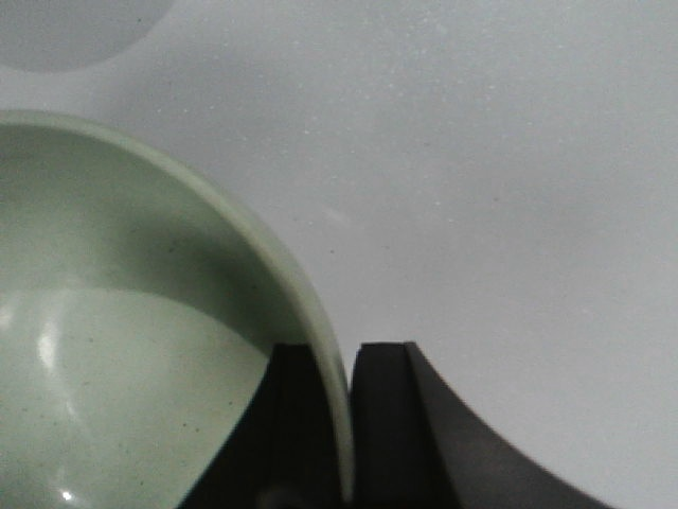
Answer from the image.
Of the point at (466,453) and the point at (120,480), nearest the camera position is the point at (466,453).
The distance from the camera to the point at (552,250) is 0.19 m.
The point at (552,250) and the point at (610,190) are 0.03 m apart.
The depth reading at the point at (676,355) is 0.18 m.
